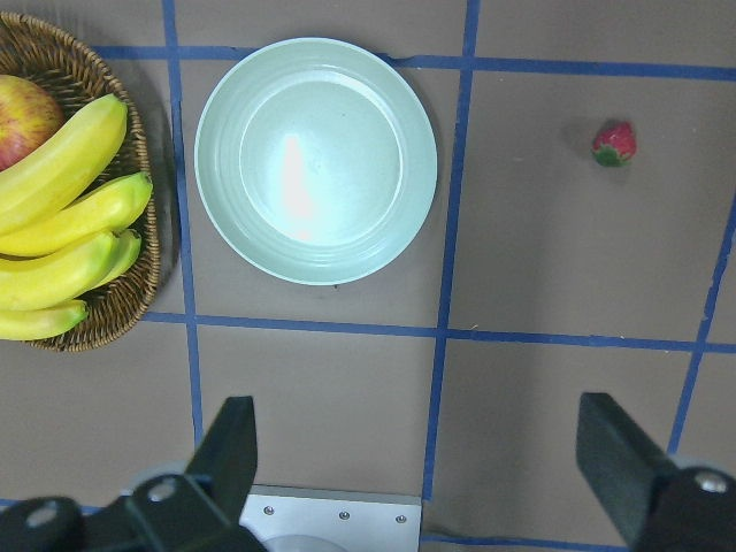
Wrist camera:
Photographed from the same distance, which would take up more pixels in the image, the plate @ (315, 150) or the strawberry @ (614, 146)? -> the plate
Suppose the robot's fingers can barely span the strawberry @ (614, 146). Would they span the plate @ (315, 150)? -> no
